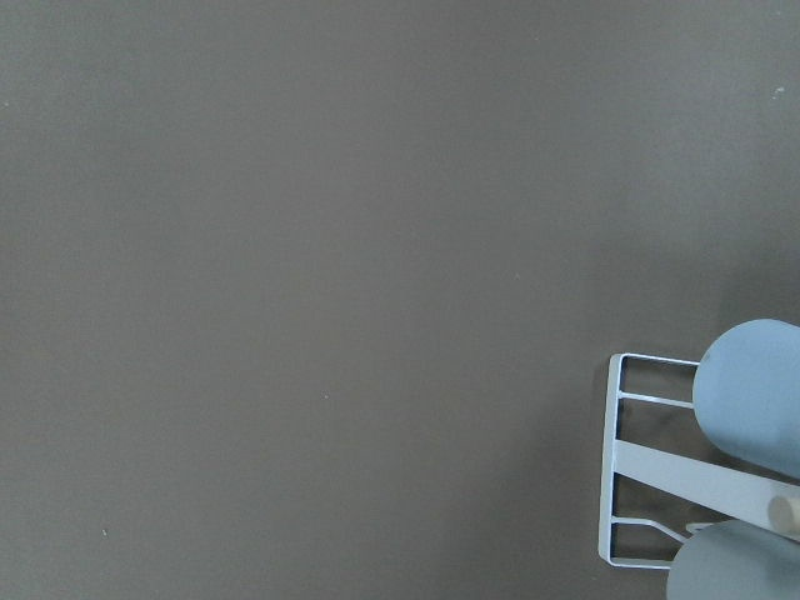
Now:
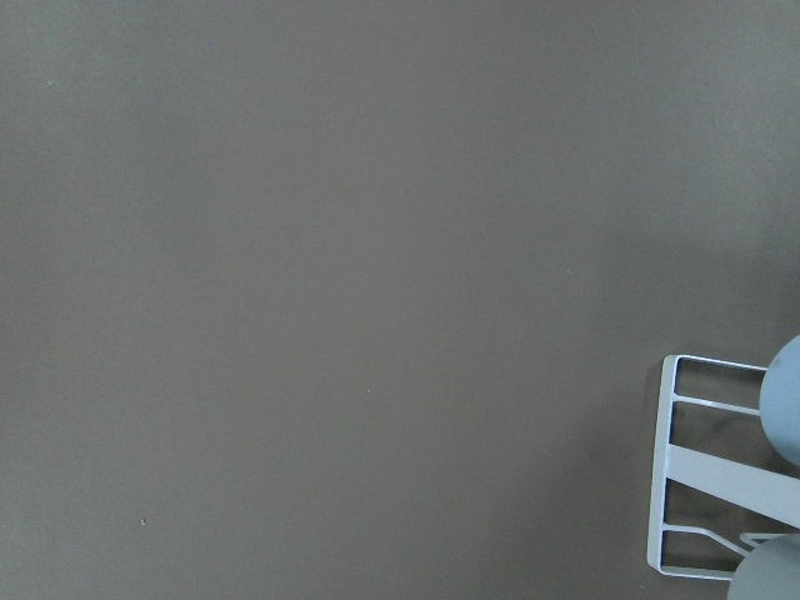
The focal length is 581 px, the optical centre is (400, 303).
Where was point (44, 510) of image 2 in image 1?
[7, 523]
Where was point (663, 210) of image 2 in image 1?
[606, 215]
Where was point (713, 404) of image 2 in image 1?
[655, 399]
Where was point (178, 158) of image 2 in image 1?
[134, 175]
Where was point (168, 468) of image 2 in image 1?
[129, 477]
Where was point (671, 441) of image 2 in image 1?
[618, 437]
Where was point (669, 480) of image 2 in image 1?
[616, 474]
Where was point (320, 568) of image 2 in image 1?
[281, 570]
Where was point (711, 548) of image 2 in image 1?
[658, 538]
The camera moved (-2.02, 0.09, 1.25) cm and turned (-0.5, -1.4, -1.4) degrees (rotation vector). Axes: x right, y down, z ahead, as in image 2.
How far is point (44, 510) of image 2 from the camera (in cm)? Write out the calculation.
In image 1: (7, 523)
Lens distortion: small
Corrected for the turn = (7, 523) rotated by (0.5, 1.4, 1.4) degrees = (23, 504)
Disparity in x = 23 - 44 = -21 px
Pixels from centre = 23 - 400 = -377 px
Depth = (focal length * move right - pixels from centre * move ahead) / disparity = (581 * (-2.02) - (-377) * 1.25) / (-21) = (-1173.62 - (-471.25)) / (-21) = -702.37 / (-21) = 33.4 cm
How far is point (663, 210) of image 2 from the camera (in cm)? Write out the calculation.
In image 1: (606, 215)
Lens distortion: small
Corrected for the turn = (606, 215) rotated by (0.5, 1.4, 1.4) degrees = (625, 214)
Disparity in x = 625 - 663 = -38 px
Pixels from centre = 625 - 400 = 225 px
Depth = (focal length * move right - pixels from centre * move ahead) / disparity = (581 * (-2.02) - 225 * 1.25) / (-38) = (-1173.62 - 281.25) / (-38) = -1454.87 / (-38) = 38.3 cm
